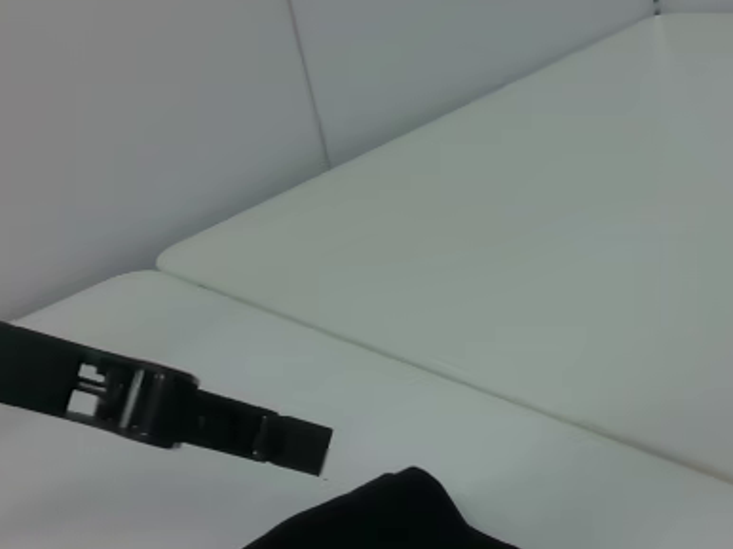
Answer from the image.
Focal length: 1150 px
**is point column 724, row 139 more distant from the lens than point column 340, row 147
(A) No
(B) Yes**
A

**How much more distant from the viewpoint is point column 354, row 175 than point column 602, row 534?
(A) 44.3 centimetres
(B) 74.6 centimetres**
A

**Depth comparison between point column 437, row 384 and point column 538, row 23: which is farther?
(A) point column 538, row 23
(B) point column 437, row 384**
A

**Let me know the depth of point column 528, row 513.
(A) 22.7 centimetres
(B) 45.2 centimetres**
B

